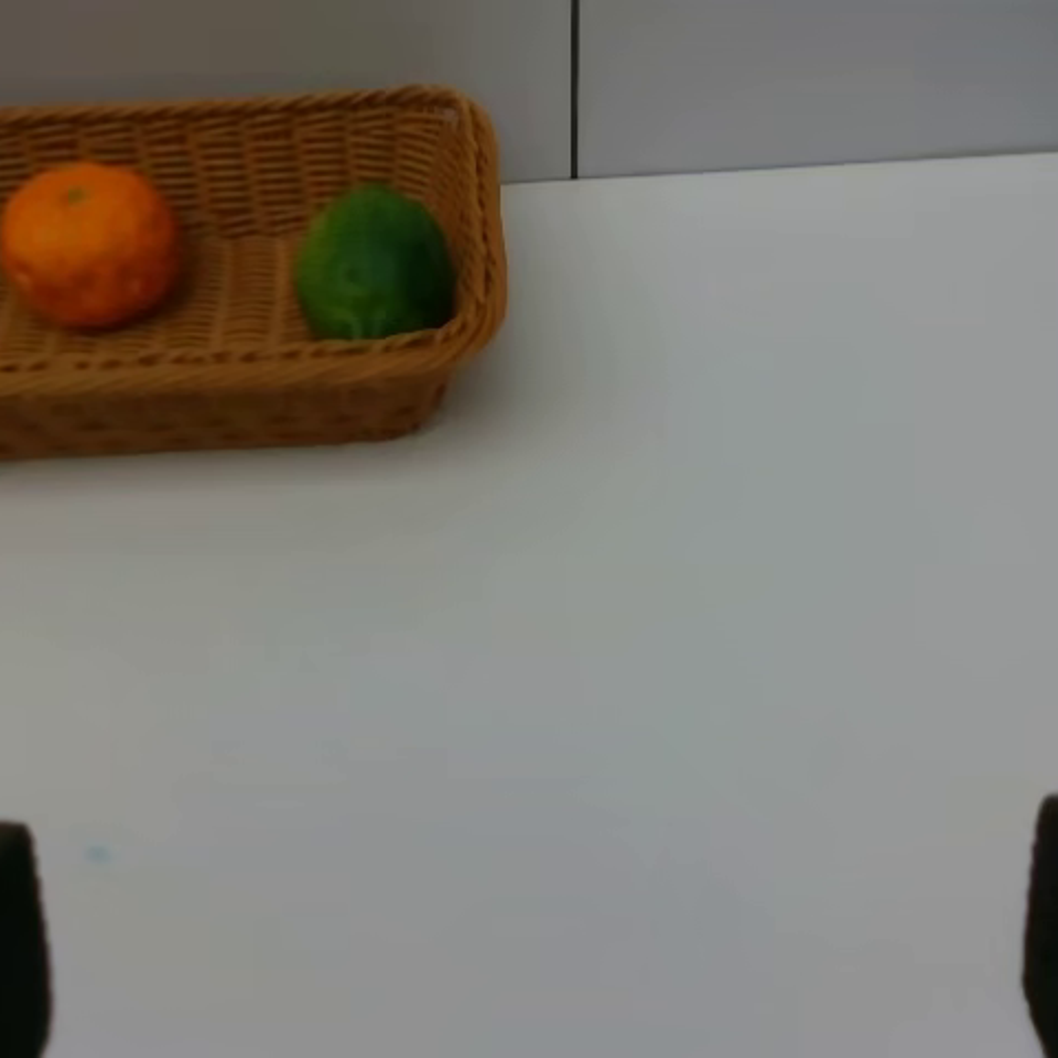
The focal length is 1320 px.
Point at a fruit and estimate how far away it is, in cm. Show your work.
Position in the image: (87, 241)
Opposite edges: (1, 245), (179, 245)
Span in the image = 179 - 1 = 178 px
Real span ~ 7.1 cm
Depth = focal length * real span / span in the image = 1320 * 7.1 / 178 = 52.7 cm
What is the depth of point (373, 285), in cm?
51.0
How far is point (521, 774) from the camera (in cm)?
42.8
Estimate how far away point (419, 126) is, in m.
0.61
